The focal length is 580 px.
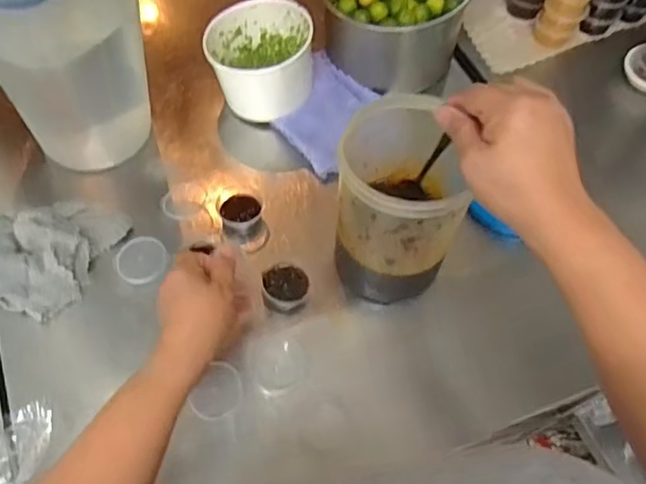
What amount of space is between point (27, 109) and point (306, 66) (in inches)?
12.04

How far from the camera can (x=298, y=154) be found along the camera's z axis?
66.6 cm

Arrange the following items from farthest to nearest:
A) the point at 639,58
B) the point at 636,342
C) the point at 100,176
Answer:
the point at 639,58
the point at 100,176
the point at 636,342

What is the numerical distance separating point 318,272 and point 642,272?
297mm

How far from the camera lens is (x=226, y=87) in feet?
2.174

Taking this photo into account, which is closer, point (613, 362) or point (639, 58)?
point (613, 362)

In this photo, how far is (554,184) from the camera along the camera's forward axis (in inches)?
14.64

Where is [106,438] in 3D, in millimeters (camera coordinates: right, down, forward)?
(-138, 125, 351)

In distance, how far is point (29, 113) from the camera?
55.9 centimetres

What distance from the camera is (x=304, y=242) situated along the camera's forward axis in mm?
608

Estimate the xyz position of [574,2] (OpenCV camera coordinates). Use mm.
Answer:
(290, -277, 715)

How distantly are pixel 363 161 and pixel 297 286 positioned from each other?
0.444 ft

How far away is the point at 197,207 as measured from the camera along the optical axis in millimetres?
624

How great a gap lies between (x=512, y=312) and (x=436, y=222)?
377mm

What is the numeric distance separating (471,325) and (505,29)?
391mm

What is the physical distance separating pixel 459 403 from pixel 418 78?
432 mm

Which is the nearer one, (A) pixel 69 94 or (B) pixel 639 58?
(A) pixel 69 94

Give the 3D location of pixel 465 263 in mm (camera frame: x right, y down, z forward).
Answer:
(192, 31, 808)

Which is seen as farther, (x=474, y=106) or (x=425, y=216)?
(x=425, y=216)

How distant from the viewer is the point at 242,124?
69.7 centimetres

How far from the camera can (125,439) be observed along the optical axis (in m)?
0.355

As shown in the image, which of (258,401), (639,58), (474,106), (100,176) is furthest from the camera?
(639,58)

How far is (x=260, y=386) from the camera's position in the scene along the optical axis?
51.4cm
